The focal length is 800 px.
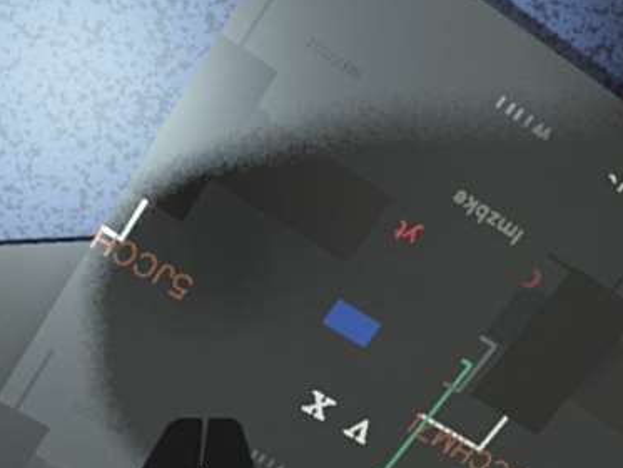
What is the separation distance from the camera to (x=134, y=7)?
5.21 inches

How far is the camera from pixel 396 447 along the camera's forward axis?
144mm

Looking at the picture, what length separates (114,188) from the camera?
14.2 cm

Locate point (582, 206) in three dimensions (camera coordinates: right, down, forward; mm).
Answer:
(44, -4, 132)

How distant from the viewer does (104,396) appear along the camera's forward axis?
13.7cm

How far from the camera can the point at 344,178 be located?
128 millimetres

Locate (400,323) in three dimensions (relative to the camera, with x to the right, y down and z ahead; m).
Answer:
(0.015, 0.015, 0.136)

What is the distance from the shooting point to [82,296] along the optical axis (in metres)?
0.131

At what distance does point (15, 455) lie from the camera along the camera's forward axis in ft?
0.458

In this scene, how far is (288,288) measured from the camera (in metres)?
0.133

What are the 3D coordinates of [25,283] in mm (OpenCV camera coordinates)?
(-52, 9, 143)

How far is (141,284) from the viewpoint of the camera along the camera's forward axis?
0.131 m
